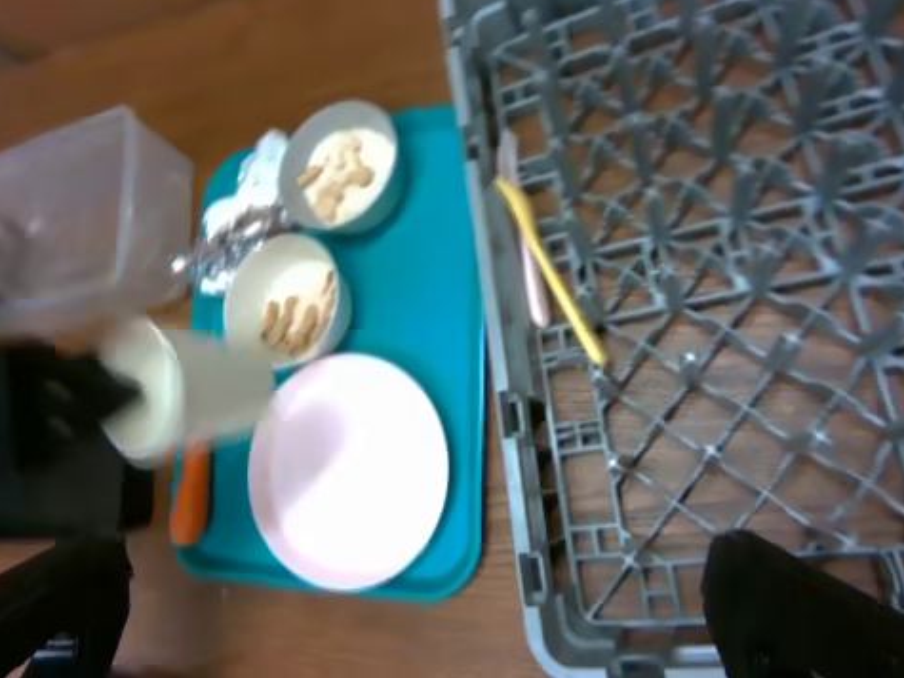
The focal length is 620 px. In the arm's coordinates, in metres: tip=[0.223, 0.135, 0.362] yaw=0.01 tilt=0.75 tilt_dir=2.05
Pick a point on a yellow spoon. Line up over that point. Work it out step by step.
Yellow spoon: at (516, 200)
Where the gripper would land: (625, 493)
Error right in the picture ~ -0.057 m
Error up in the picture ~ 0.205 m
Picture right, in the arm's axes = (cos(yaw), sin(yaw)) = (cos(0.01), sin(0.01)) = (1.000, 0.010)
Picture up, in the arm's axes = (-sin(yaw), cos(yaw)) = (-0.010, 1.000)
Move = error right * picture right + error up * picture up = -0.057 * (1.000, 0.010) + 0.205 * (-0.010, 1.000) = (-0.059, 0.204) m
Target = tip + move = (0.223, 0.135) + (-0.059, 0.204) = (0.164, 0.339) m
Length of the move = sqrt((-0.059)**2 + 0.204**2) = 0.212 m
Lined up before the move (within 0.02 m)? 0.212 >= 0.02, so no
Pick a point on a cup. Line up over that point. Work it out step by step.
Cup: at (206, 383)
Where the gripper would land: (625, 493)
Error right in the picture ~ -0.203 m
Error up in the picture ~ 0.061 m
Picture right, in the arm's axes = (cos(yaw), sin(yaw)) = (cos(0.01), sin(0.01)) = (1.000, 0.010)
Picture up, in the arm's axes = (-sin(yaw), cos(yaw)) = (-0.010, 1.000)
Move = error right * picture right + error up * picture up = -0.203 * (1.000, 0.010) + 0.061 * (-0.010, 1.000) = (-0.204, 0.059) m
Target = tip + move = (0.223, 0.135) + (-0.204, 0.059) = (0.019, 0.194) m
Length of the move = sqrt((-0.204)**2 + 0.059**2) = 0.212 m
Lined up before the move (within 0.02 m)? 0.212 >= 0.02, so no
